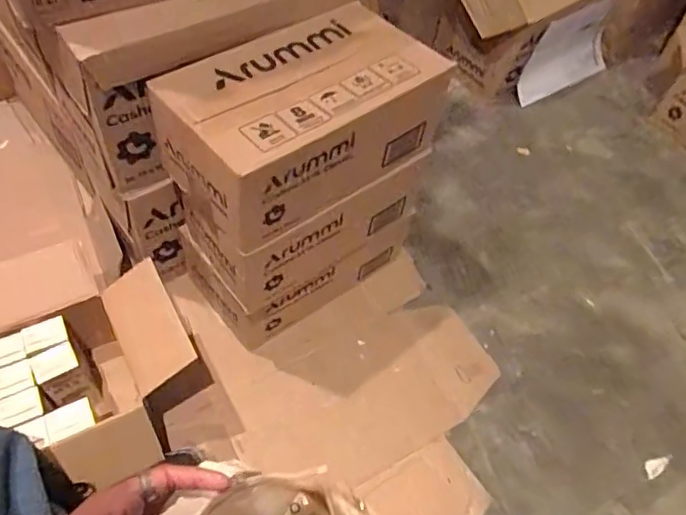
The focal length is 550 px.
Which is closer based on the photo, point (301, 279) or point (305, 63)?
point (305, 63)

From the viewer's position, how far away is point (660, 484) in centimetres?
74.5

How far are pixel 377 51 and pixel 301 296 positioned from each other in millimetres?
337

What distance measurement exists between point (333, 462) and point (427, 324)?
0.828 ft

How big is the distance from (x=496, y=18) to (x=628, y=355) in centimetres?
63.2

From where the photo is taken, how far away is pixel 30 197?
930mm

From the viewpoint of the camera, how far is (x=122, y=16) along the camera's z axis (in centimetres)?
54.7

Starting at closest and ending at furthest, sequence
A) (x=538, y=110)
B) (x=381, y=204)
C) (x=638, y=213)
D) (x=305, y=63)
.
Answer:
(x=305, y=63) < (x=381, y=204) < (x=638, y=213) < (x=538, y=110)

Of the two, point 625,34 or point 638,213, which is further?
point 625,34

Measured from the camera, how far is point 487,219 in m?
0.988

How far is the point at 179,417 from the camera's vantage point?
71.9cm

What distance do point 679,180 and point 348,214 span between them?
76.6cm

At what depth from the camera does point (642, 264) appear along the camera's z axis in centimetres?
96.0

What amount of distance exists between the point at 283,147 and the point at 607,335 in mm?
631

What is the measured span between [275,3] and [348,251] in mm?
326

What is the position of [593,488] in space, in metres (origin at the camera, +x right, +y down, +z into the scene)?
(0.320, 0.296, 0.736)

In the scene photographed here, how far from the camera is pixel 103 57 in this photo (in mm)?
523

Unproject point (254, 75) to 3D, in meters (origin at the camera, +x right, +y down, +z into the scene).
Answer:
(-0.095, -0.195, 0.576)

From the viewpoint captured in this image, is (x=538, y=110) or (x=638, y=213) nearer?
(x=638, y=213)

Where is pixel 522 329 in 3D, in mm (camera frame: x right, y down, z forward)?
(277, 110, 870)

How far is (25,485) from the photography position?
48.0 cm

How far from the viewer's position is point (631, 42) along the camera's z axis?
1.235 m

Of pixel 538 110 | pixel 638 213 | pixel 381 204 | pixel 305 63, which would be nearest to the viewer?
pixel 305 63
